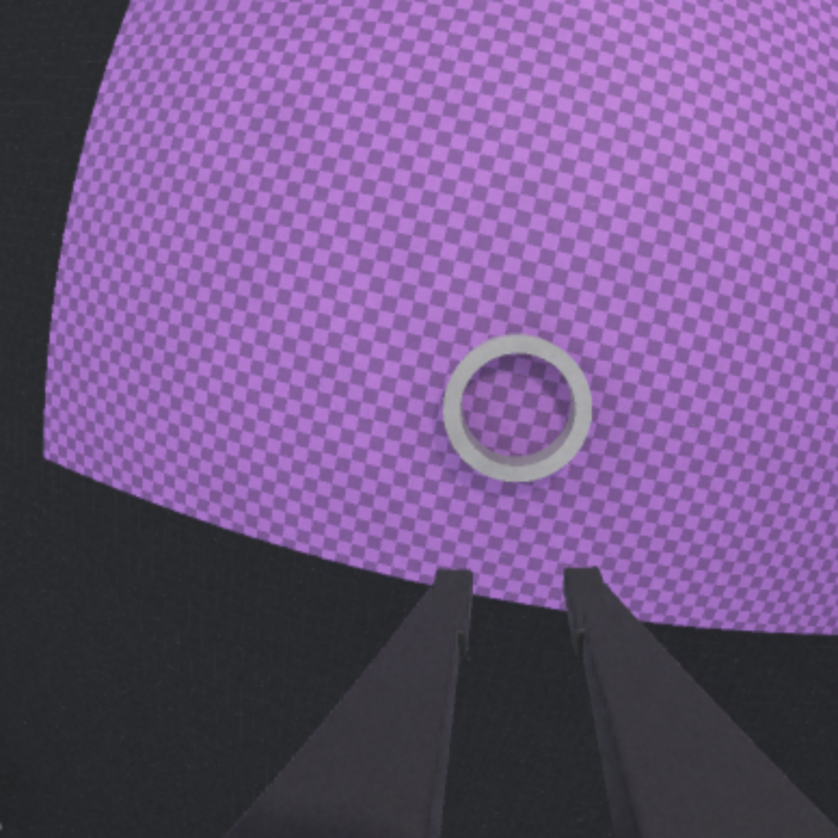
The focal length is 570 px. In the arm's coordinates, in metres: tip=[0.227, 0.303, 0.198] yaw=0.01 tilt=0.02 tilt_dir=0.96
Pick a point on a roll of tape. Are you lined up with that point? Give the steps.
Roll of tape: at (517, 463)
Spot straight below the gripper: (504, 408)
Gap right in the image ≈ 0.008 m
Gap up in the image ≈ -0.034 m
Image right, in the arm's axes = (cos(yaw), sin(yaw)) = (cos(0.01), sin(0.01)) = (1.000, 0.010)
Image up, in the arm's axes = (-sin(yaw), cos(yaw)) = (-0.010, 1.000)
Move = gap right × image right + gap up × image up = 0.008 × (1.000, 0.010) + (-0.034) × (-0.010, 1.000) = (0.008, -0.034) m
Target = tip + move = (0.227, 0.303) + (0.008, -0.034) = (0.235, 0.269) m
Length of the move = √(0.008² + (-0.034)²) = 0.035 m
Lined up (within 0.02 m)? 0.035 ≥ 0.02, so no
